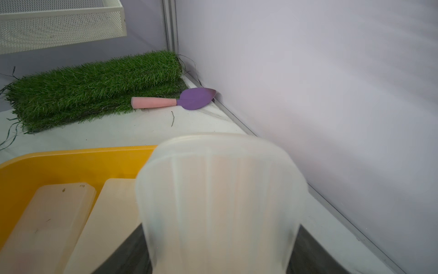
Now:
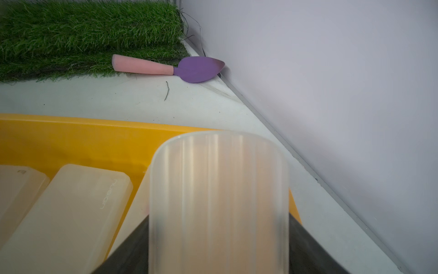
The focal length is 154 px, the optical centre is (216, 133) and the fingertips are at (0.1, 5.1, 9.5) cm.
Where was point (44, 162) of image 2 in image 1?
[94, 179]
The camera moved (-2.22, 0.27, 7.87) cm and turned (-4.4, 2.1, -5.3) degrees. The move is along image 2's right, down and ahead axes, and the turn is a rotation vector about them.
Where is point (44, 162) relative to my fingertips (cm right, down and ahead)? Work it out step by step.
In image 1: (94, 179)
Lens distortion: small
Without the rotation = (94, 179) rotated by (4.4, -2.1, 5.3) degrees = (83, 156)
Parallax in x = 83 − 44 = 39 px
Pixels from centre = 83 − 216 = -133 px
Depth = (focal length × move right − pixels from centre × move ahead) ÷ parallax = (154 × (-2.22) − (-133) × 7.87) ÷ 39 = (-341.88 − (-1046.71)) ÷ 39 = 704.83 ÷ 39 = 18.1 cm
Right of the camera ≈ -20.3 cm
Down from the camera ≈ 3.2 cm
From the fingertips = (right, down, depth) − fingertips = (-20.3, 3.2, 18.1) − (0.1, 5.1, 9.5) = (-20.4, -1.9, 8.6) cm
Between the fingers? no
